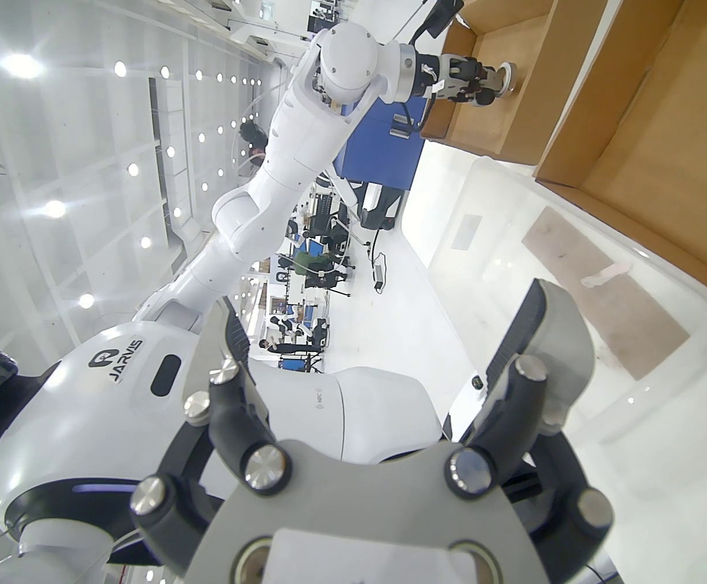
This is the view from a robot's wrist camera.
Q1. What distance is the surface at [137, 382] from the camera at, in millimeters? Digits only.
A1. 349

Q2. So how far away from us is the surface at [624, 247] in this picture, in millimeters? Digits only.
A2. 229

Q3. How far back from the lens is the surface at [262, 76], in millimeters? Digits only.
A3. 6570

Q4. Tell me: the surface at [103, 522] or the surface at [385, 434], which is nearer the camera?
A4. surface at [103, 522]

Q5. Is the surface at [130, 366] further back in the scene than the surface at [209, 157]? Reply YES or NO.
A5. NO

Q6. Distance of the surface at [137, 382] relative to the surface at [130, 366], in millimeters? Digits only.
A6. 24

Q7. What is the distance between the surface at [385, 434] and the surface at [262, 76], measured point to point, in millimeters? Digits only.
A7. 8581

